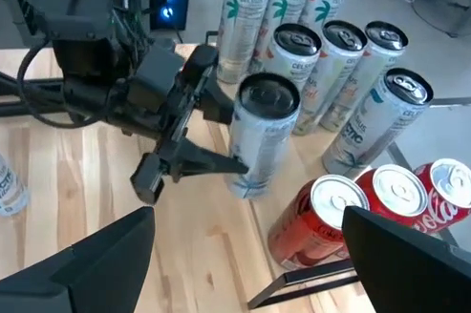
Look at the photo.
Planning a pinch grasp on the Arctic Vibe can located at (395, 104): how wide is it?

54 mm

please estimate depth for the red cola can located at (306, 234)

279 mm

Quick question, how long is the Arctic Vibe can located at (395, 104)?

158 mm

From where this photo was taken, how far away is the Arctic Vibe can located at (395, 104)?

313 mm

